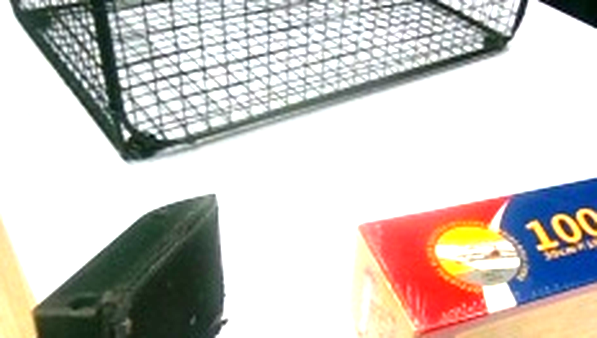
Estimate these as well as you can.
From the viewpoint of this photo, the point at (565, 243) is 19.8 cm away.
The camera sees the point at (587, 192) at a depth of 22.2 cm.
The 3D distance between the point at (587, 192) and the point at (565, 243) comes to 3.8 cm.
